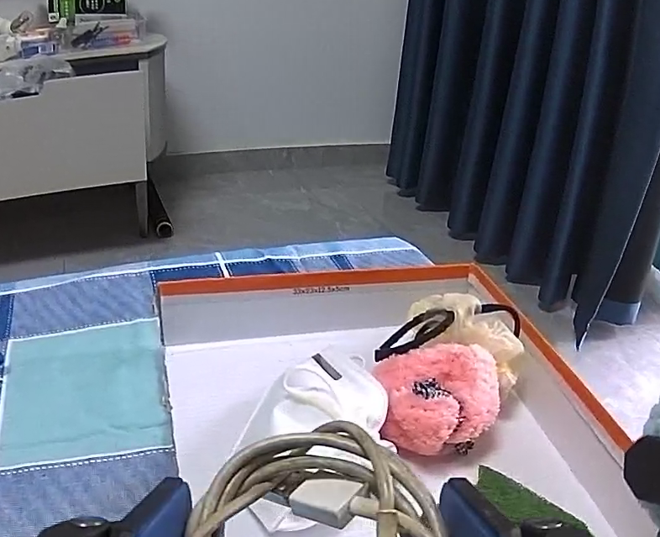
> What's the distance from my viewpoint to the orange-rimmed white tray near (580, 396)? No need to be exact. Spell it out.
thirty-three centimetres
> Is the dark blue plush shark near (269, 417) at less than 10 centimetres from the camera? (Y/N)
dark blue plush shark not found
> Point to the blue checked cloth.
(68, 381)
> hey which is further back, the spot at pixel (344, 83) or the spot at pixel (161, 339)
the spot at pixel (344, 83)
